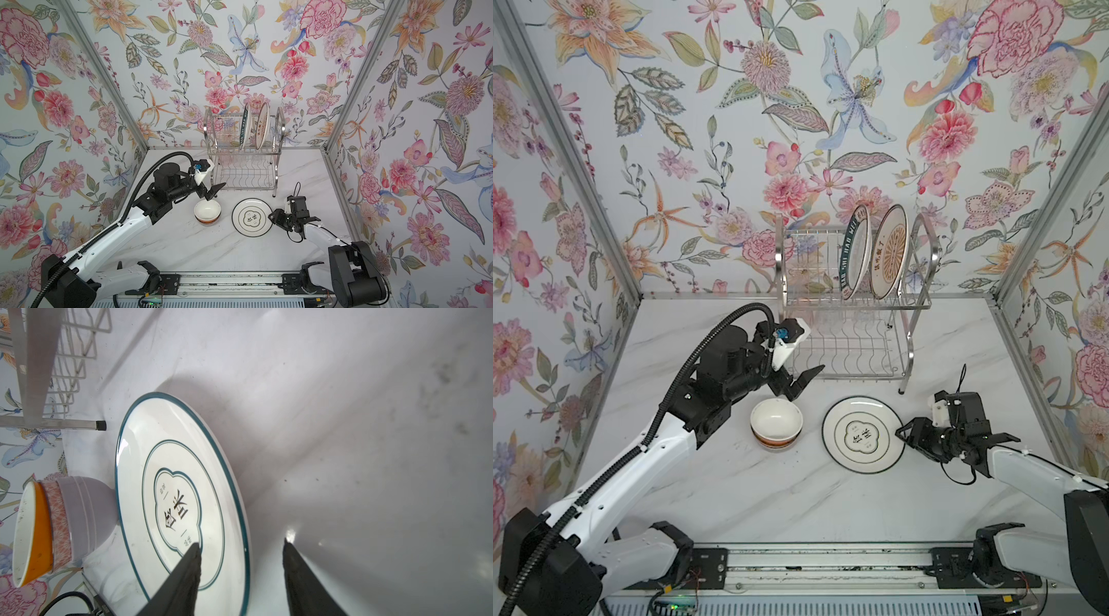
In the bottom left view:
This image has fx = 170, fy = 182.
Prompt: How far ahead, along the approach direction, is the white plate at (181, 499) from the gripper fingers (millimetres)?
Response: Roughly 61 mm.

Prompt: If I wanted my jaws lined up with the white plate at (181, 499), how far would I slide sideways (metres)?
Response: Left: 0.051 m.

